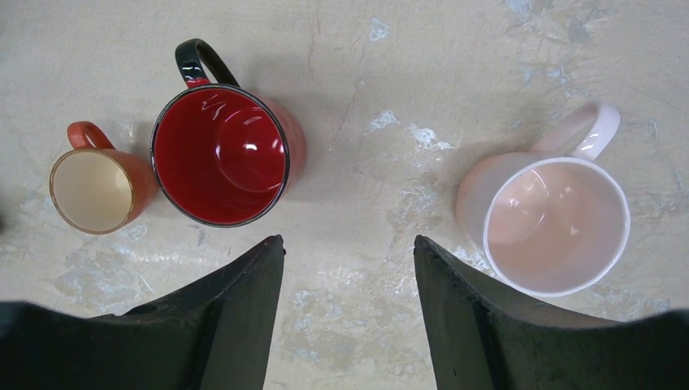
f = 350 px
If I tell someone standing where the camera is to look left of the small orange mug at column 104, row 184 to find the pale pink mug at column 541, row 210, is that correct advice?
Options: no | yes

no

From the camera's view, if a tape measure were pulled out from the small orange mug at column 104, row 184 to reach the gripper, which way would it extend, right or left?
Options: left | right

right

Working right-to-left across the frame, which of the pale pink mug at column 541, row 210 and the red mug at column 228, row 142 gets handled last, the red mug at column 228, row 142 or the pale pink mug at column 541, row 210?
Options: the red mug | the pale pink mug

the red mug

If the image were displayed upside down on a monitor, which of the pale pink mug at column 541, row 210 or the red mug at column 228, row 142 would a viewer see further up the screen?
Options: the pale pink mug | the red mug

the pale pink mug

